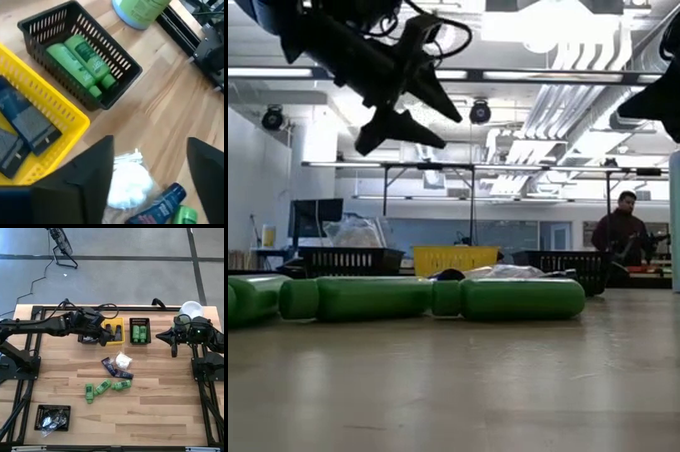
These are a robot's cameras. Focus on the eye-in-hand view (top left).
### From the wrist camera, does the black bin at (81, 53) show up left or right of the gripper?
left

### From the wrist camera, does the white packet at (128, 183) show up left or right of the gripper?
left

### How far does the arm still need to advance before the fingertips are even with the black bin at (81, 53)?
23.3 centimeters

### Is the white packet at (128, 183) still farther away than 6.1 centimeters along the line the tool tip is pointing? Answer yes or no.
yes

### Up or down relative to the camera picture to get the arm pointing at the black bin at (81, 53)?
up

